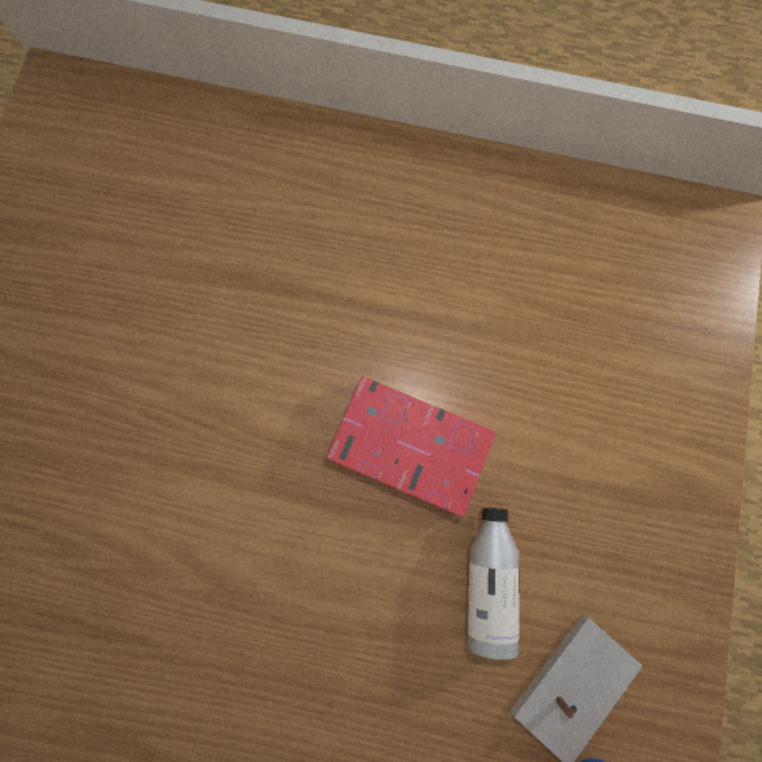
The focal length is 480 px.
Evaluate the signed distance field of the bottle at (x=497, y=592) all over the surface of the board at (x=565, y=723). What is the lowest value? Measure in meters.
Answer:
0.047
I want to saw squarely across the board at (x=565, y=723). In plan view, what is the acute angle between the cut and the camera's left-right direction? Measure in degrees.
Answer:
37
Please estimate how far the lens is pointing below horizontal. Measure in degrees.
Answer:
80
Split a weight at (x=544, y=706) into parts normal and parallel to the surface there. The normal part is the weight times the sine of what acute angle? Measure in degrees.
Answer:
90
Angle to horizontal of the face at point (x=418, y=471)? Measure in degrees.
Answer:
0
